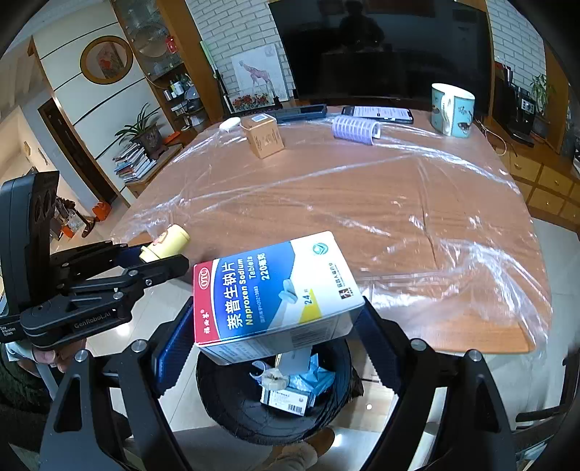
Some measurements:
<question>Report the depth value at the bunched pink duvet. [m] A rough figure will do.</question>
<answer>bunched pink duvet not visible</answer>
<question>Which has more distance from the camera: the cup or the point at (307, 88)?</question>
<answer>the point at (307, 88)</answer>
